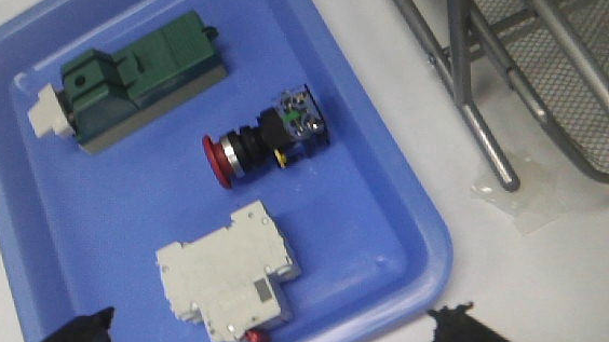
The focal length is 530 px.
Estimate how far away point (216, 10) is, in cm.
40.4
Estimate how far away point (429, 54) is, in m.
0.330
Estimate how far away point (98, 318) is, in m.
0.110
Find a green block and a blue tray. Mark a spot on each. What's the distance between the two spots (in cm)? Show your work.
Green block: pixel (116, 92), depth ≈ 35.5 cm
Blue tray: pixel (84, 220), depth ≈ 38.1 cm
Offset across the image ≈ 9.1 cm
Depth offset = 38.1 − 35.5 = 2.6 cm
Total distance = √(offset across the image² + depth offset²) = √(9.1² + 2.6²) = 9.5 cm
